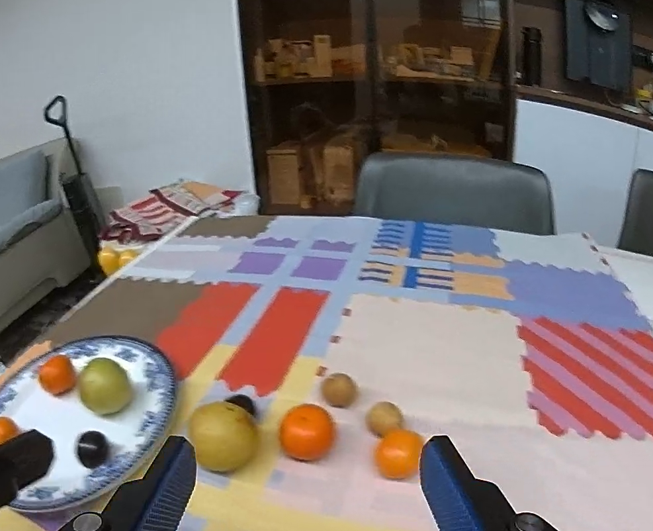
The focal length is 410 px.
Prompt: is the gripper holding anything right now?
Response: no, nothing

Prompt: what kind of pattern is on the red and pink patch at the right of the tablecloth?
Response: diagonal stripes

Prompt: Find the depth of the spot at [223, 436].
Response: 23.5 cm

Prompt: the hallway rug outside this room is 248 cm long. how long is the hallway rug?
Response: the hallway rug is 248 cm long.

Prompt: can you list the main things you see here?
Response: a table with a patchwork cloth, a plate, oranges and other round fruit, chairs, a sofa, a glass cabinet, gripper fingers

